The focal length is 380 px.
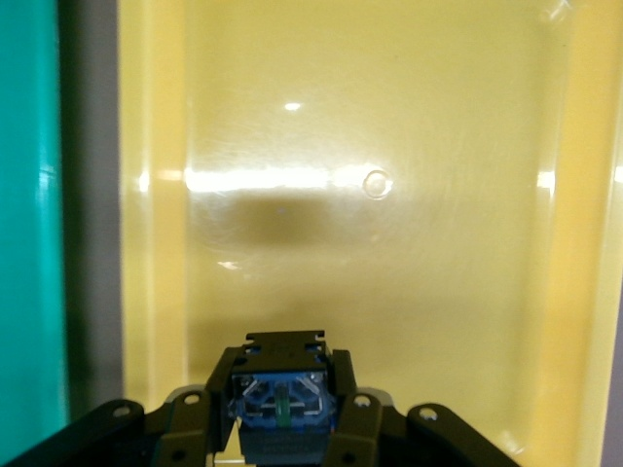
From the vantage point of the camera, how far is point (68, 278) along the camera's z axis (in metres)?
0.21

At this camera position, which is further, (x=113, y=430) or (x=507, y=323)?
(x=507, y=323)

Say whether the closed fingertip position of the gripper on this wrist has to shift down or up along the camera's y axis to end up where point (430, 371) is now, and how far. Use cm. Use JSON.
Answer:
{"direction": "down", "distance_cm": 2.5}

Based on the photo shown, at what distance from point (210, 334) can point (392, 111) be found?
16.6cm

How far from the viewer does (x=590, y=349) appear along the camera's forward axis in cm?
21.1

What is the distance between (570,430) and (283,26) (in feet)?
0.94

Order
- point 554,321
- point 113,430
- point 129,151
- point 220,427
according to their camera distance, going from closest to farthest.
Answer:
point 113,430 → point 220,427 → point 129,151 → point 554,321

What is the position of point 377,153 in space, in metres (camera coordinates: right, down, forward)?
(0.036, -0.047, 0.216)

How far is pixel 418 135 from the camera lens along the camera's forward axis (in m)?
0.22

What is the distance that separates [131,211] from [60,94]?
0.267 ft

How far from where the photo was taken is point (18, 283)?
0.685 ft

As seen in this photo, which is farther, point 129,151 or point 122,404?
point 129,151

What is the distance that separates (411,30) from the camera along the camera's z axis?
21.1cm

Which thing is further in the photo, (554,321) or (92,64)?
(554,321)

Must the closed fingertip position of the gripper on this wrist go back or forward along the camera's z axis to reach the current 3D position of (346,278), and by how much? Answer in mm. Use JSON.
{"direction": "forward", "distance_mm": 59}

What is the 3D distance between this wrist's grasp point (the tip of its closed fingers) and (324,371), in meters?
0.04

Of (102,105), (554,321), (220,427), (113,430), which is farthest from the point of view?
(554,321)

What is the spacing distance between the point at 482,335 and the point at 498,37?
6.96 inches

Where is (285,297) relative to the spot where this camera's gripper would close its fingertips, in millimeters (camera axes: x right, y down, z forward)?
(-6, -23, 57)

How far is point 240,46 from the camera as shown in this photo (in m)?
0.20

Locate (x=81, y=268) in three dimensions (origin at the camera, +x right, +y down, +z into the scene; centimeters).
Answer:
(-13.1, 1.9, 21.1)

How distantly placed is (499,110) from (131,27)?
201 millimetres

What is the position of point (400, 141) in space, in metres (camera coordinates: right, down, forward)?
(0.050, -0.054, 0.217)

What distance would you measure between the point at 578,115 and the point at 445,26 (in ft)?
0.30

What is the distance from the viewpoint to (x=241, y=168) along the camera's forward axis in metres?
0.21

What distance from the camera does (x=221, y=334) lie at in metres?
0.22

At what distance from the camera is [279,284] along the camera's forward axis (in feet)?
0.72
